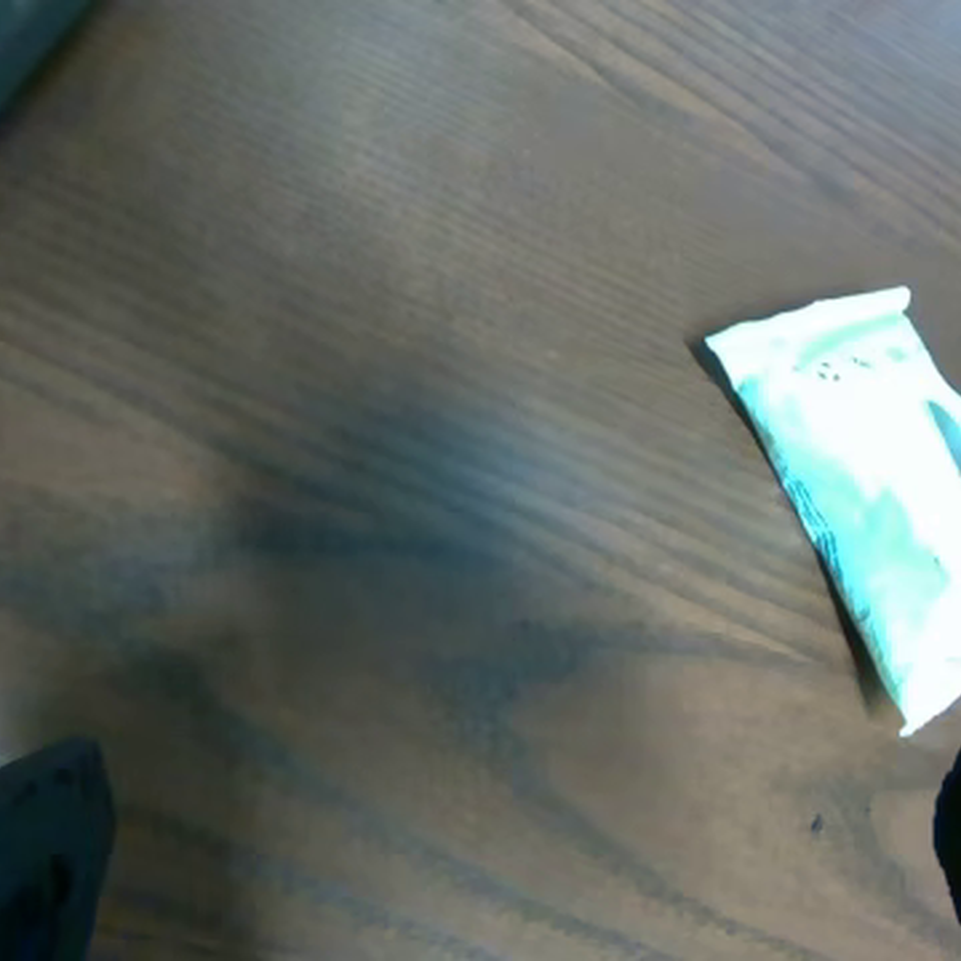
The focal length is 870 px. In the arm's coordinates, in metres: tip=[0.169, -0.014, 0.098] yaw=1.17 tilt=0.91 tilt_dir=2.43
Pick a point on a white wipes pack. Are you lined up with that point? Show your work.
White wipes pack: at (882, 455)
Where the gripper would land if lowered vertically: (335, 814)
Offset right in the image: about 0.142 m
Offset up in the image: about 0.097 m
Image right, in the arm's axes = (cos(yaw), sin(yaw)) = (cos(1.17), sin(1.17)) = (0.390, 0.921)
Image up, in the arm's axes = (-sin(yaw), cos(yaw)) = (-0.921, 0.390)
Move = offset right * image right + offset up * image up = 0.142 * (0.390, 0.921) + 0.097 * (-0.921, 0.390) = (-0.034, 0.169) m
Target = tip + move = (0.169, -0.014) + (-0.034, 0.169) = (0.135, 0.155) m
Distance to move = sqrt((-0.034)^2 + 0.169^2) = 0.172 m
Lined up (within 0.02 m)? 0.172 >= 0.02, so no
